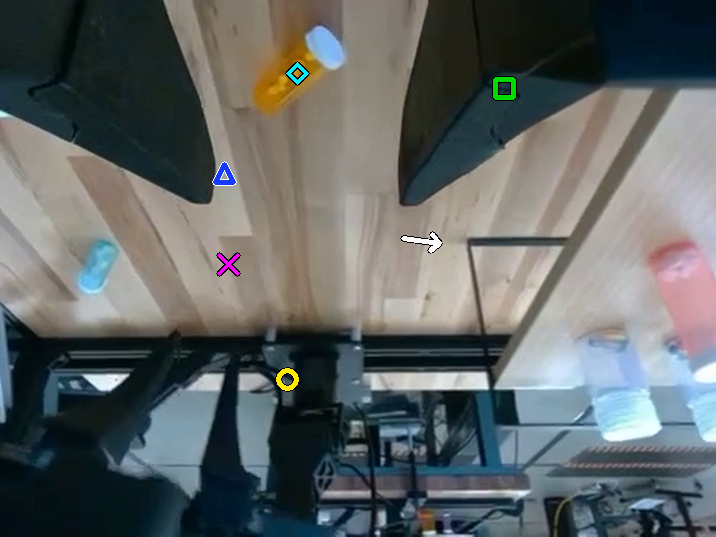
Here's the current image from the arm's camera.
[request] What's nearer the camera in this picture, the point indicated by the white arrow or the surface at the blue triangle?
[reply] The surface at the blue triangle.
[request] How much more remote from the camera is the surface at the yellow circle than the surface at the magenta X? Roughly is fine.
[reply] 5 inches.
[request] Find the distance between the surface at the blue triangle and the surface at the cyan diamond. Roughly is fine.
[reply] 5 inches.
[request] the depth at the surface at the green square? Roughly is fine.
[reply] 2 inches.
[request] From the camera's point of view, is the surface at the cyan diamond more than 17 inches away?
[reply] No.
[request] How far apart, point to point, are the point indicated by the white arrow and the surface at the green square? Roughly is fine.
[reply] 17 inches.
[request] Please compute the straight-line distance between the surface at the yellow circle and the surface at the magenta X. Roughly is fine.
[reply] 8 inches.
